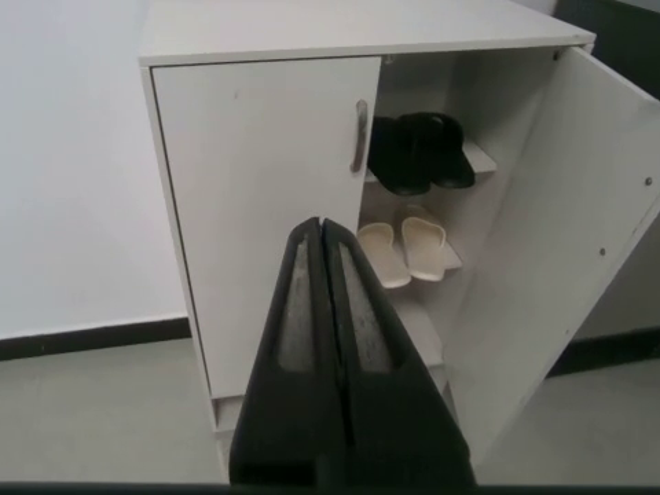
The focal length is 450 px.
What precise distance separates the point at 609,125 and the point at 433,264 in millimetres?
380

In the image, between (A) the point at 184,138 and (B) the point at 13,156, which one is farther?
(B) the point at 13,156

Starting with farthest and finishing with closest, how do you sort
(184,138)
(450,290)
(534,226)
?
(450,290) → (534,226) → (184,138)

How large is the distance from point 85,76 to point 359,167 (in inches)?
18.40

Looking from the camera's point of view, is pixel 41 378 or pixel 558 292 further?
pixel 41 378

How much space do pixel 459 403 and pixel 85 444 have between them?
78.4 centimetres

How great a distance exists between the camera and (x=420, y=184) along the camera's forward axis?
66.8 centimetres

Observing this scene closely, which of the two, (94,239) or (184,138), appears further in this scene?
(94,239)

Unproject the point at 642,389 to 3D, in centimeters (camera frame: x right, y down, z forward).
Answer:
(74.8, 34.4, 116.4)

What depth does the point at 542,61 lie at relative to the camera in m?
0.62

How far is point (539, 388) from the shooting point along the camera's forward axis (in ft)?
3.66

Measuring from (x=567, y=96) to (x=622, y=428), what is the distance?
857 mm

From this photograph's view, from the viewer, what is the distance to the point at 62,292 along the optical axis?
94.2cm

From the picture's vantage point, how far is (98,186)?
806 millimetres

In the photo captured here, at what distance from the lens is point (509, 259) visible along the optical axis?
0.74 m

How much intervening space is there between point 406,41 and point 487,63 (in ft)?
1.01

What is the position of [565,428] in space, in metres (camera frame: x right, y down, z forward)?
(0.526, 0.407, 1.067)

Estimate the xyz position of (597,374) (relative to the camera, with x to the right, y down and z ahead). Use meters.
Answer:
(0.651, 0.313, 1.175)

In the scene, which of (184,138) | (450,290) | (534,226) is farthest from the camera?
(450,290)

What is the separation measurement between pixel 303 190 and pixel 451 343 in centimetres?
53.6

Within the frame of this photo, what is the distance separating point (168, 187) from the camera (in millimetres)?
516

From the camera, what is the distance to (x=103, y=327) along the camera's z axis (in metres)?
1.03

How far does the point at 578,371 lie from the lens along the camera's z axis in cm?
117.3
